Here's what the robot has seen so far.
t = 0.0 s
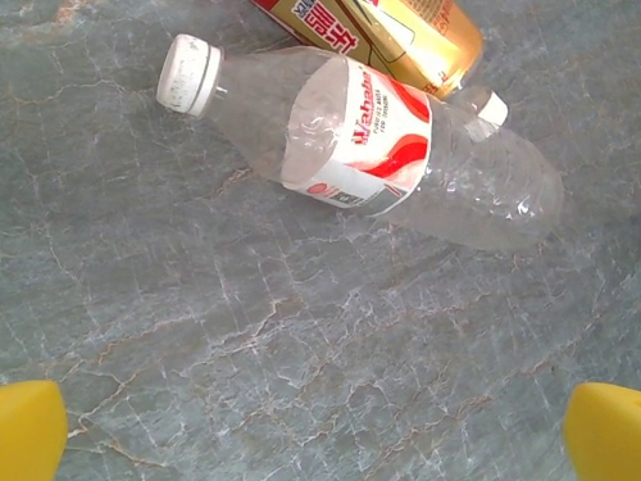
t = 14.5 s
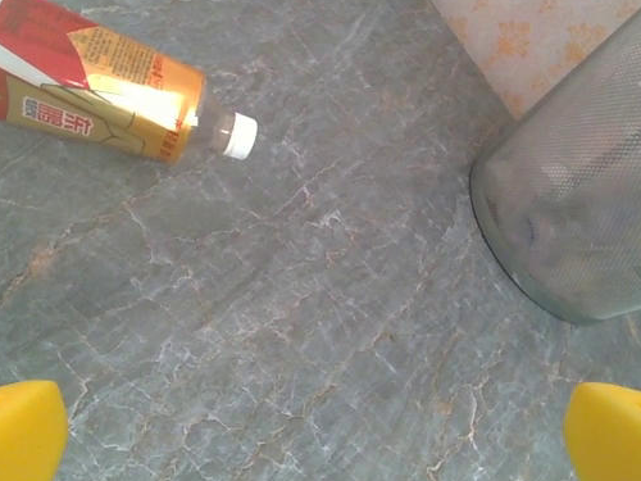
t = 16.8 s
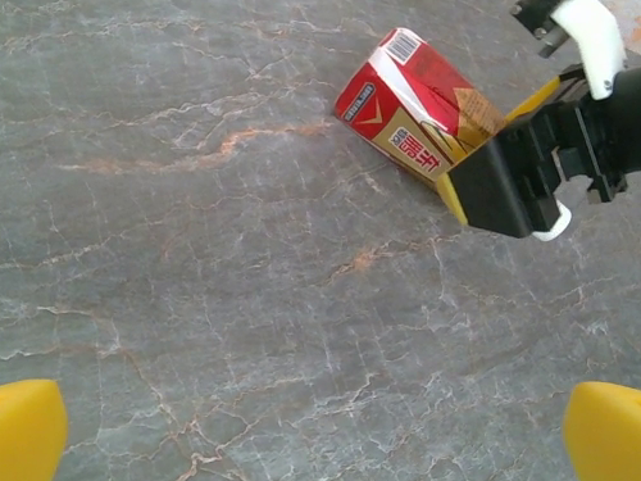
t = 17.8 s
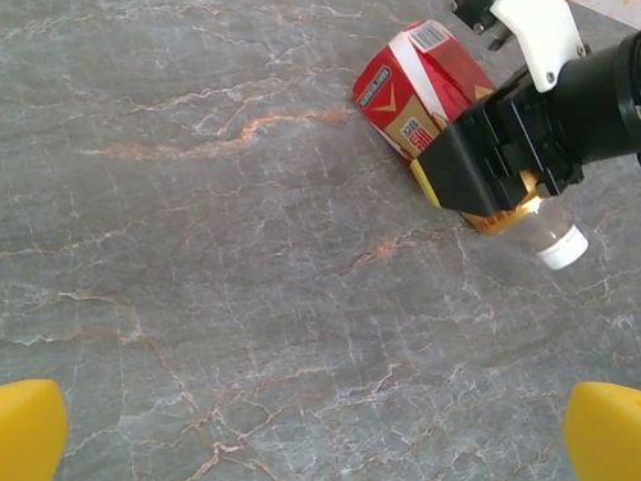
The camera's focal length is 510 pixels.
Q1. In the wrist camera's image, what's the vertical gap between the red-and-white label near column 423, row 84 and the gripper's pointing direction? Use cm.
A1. 1.1 cm up

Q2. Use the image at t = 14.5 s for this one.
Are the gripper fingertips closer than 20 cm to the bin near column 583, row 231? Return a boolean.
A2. False

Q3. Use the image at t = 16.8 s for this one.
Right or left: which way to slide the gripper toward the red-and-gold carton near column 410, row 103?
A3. Right

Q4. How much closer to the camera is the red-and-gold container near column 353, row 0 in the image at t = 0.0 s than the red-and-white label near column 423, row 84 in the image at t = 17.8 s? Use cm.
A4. 6.2 cm

